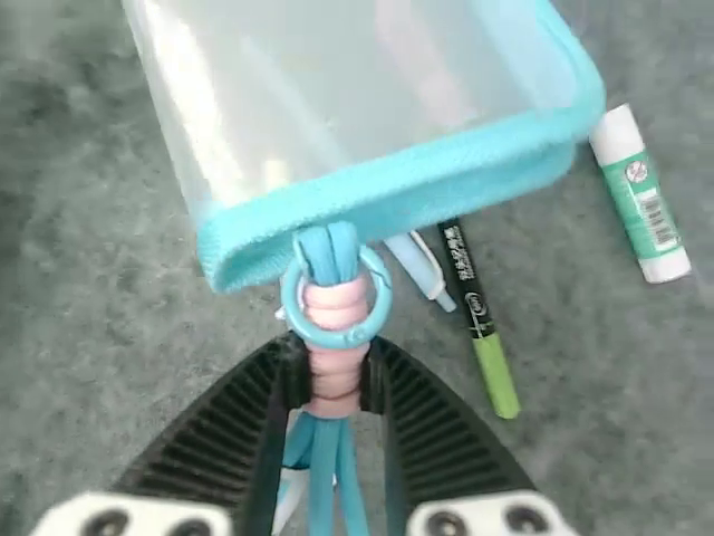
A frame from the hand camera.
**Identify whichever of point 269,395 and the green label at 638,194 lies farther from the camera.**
The green label at 638,194

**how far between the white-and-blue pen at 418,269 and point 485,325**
0.041 meters

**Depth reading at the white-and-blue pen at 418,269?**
0.223 meters

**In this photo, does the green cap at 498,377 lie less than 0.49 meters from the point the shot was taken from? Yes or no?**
Yes

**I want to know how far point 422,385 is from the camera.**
0.112 meters

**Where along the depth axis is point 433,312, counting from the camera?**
0.233 meters

